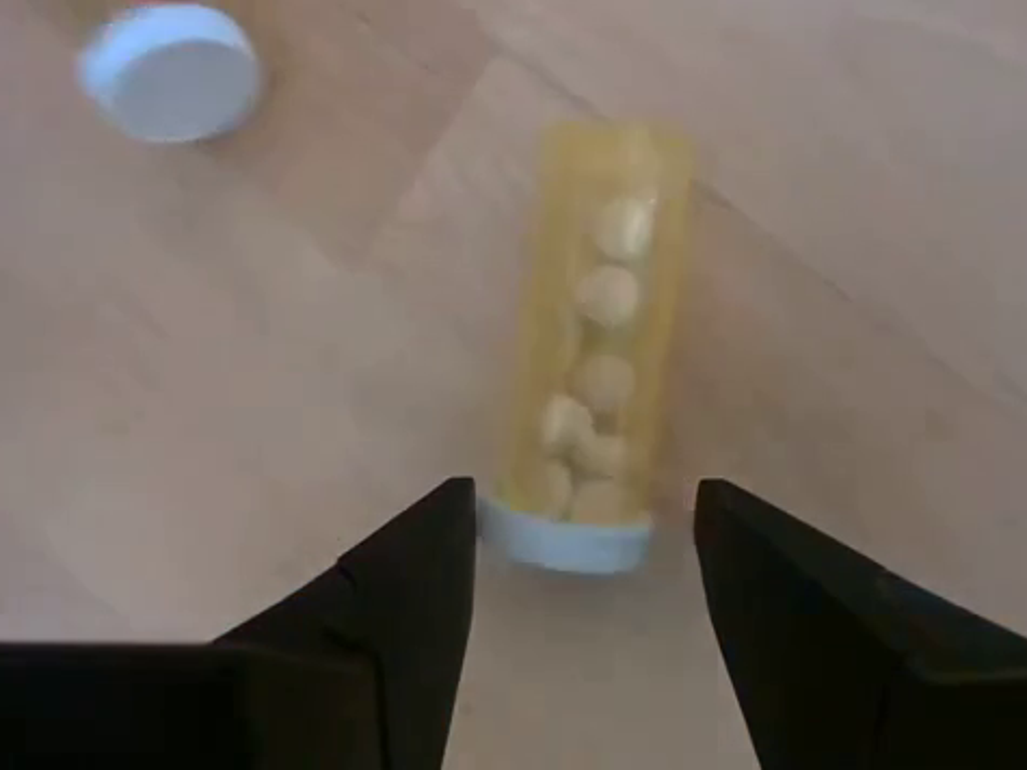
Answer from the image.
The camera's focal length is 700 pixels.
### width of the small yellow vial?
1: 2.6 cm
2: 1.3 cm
1

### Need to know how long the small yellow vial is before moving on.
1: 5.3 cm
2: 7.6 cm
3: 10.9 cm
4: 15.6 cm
2

